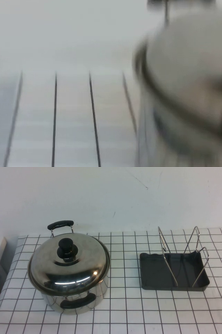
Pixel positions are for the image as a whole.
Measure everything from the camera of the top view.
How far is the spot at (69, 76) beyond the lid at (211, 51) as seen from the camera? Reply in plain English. Depth-wise, the spot at (69, 76) exceeds the lid at (211, 51) by 30.7 cm.
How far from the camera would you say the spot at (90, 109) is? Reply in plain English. The picture puts the spot at (90, 109) at a depth of 54.0 cm.
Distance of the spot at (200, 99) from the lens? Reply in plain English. By my estimate, the spot at (200, 99) is 28.6 cm from the camera.
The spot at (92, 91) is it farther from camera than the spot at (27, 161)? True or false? true
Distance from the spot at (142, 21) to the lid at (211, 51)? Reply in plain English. Taking depth into account, the lid at (211, 51) and the spot at (142, 21) are 31.1 cm apart.
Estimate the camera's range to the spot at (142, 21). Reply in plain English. From the lens, the spot at (142, 21) is about 60.7 cm away.
